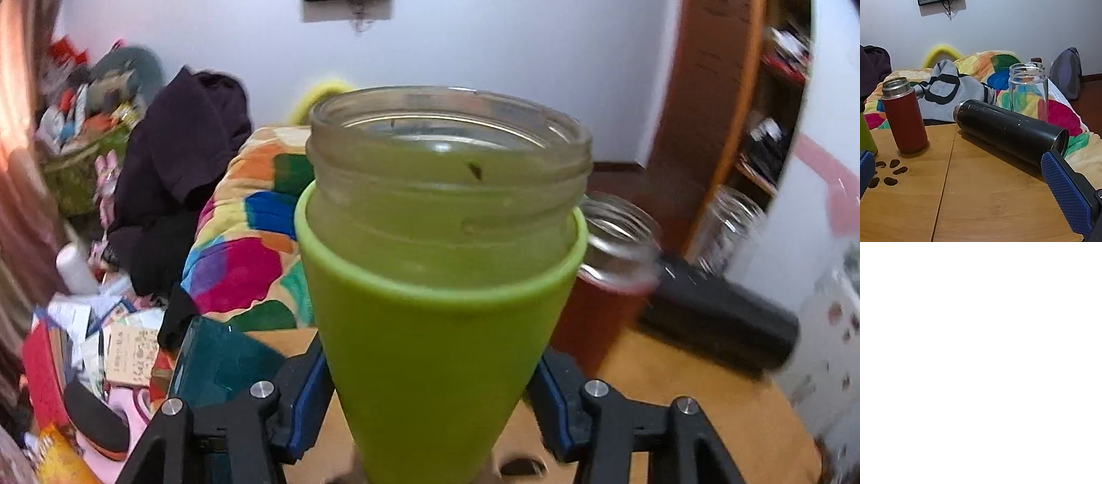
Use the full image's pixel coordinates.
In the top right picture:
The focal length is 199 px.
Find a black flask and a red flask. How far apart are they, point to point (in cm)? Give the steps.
Black flask: pixel (1009, 131), depth ≈ 26.7 cm
Red flask: pixel (905, 118), depth ≈ 31.7 cm
Offset in the image plane ≈ 15.8 cm
Depth offset = 31.7 - 26.7 = 5.0 cm
Straight-line distance = √(offset in the image plane² + depth offset²) = √(15.8² + 5.0²) = 16.6 cm
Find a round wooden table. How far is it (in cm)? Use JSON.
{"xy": [993, 205], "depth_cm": 21.0}
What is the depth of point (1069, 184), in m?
0.074
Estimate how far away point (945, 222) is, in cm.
19.5
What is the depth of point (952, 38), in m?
1.790
